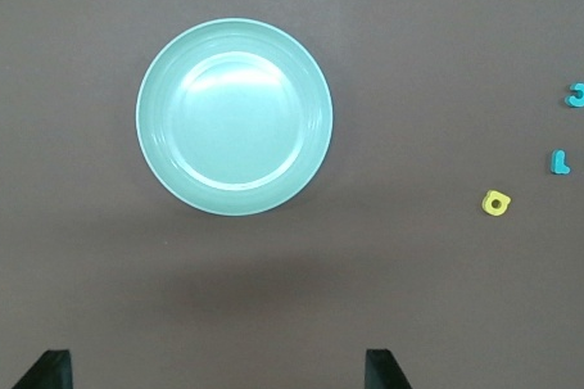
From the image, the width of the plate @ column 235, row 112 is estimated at 19.7 cm.
